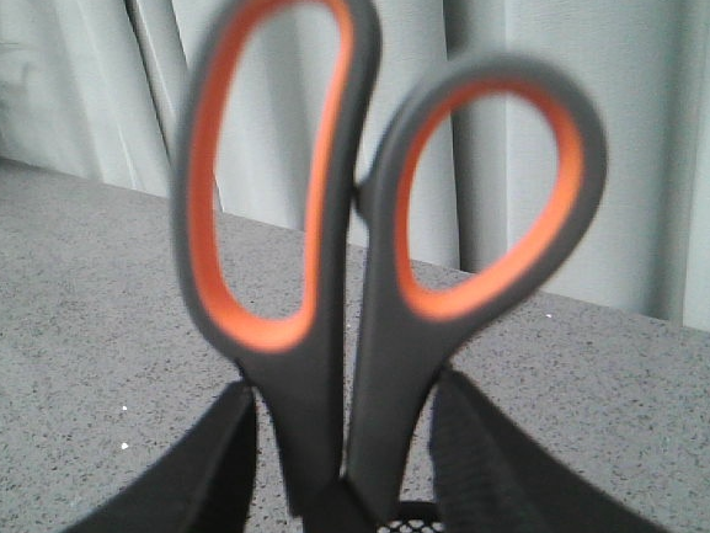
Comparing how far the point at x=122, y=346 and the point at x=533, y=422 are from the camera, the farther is the point at x=122, y=346.
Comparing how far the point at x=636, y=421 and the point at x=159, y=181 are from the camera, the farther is the point at x=159, y=181.
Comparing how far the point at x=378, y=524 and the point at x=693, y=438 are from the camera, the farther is the point at x=693, y=438.
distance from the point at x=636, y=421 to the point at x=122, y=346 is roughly 325 millimeters
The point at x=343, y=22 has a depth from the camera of 106 millimeters.
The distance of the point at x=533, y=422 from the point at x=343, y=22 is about 266 millimeters.
